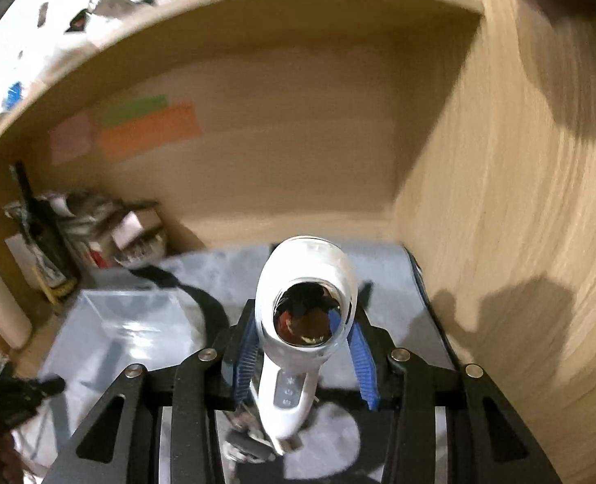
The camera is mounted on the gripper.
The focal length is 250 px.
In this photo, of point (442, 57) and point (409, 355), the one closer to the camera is point (409, 355).
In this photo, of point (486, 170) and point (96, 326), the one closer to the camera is point (486, 170).
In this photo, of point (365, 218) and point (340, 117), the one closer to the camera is point (340, 117).
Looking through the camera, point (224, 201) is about 0.42 m away.
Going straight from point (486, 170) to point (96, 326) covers 0.49 m.
